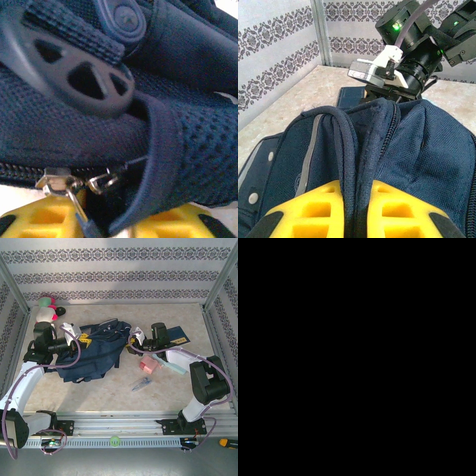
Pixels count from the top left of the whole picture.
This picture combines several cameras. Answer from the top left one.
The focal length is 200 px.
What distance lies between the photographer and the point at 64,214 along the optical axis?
0.068 meters

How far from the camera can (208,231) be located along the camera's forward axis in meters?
0.057

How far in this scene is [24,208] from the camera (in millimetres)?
66

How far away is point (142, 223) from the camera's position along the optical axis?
0.194ft

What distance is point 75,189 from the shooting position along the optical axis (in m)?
0.064

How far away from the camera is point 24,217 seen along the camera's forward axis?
6.1cm

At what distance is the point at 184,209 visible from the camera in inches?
2.69

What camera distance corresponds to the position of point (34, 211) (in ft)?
0.210
